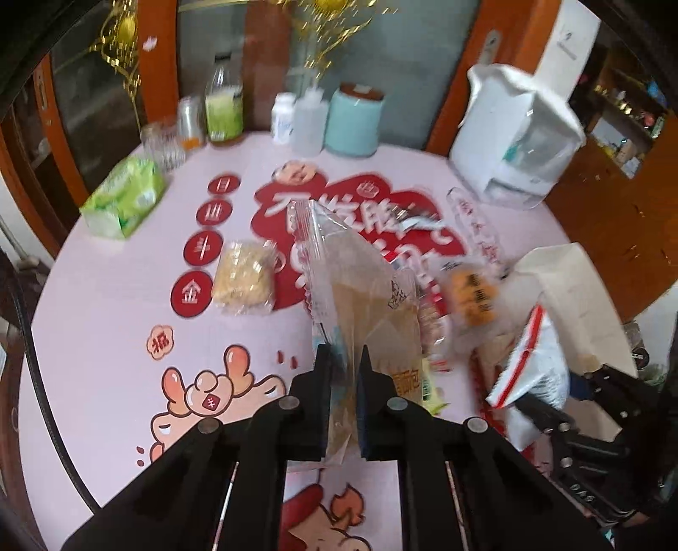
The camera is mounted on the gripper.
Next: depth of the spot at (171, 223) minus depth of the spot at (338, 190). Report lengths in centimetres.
That's about -8.9 centimetres.
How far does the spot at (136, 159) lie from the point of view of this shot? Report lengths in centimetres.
About 28.7 centimetres from the camera.
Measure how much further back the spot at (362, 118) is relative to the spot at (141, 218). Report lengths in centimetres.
8.9 centimetres, approximately.
